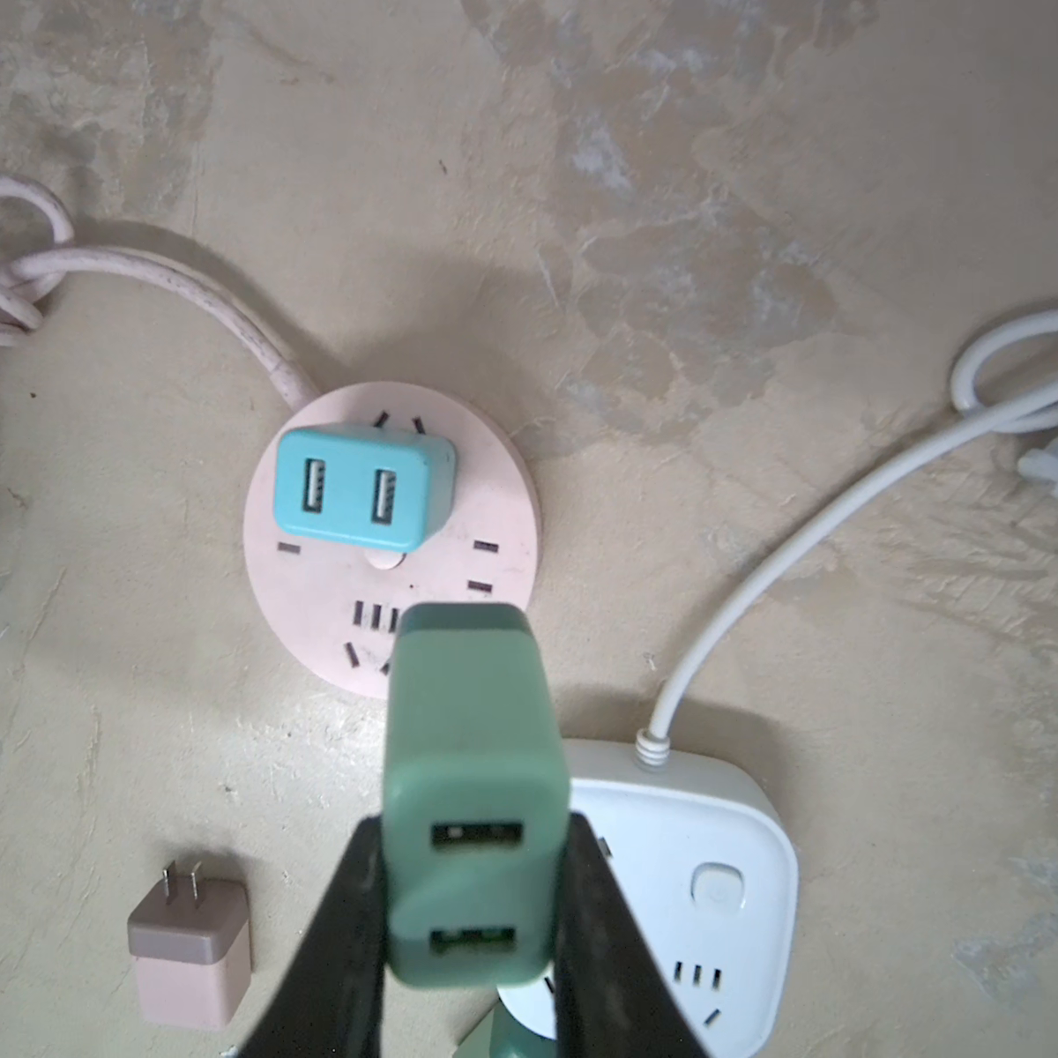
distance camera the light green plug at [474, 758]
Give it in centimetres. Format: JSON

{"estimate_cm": 7.9}

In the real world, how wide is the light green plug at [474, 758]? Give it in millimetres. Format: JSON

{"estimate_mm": 24}

